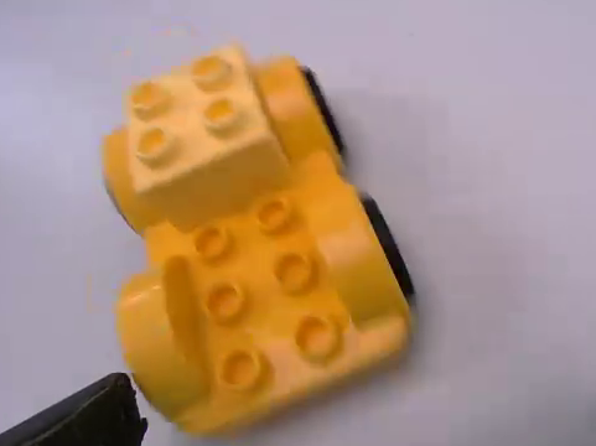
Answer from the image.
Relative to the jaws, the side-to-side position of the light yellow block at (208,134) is 3.7cm to the left.
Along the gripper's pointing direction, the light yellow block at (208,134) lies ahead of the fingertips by 3.6cm.
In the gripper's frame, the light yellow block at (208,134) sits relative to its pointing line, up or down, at 4.3cm up.
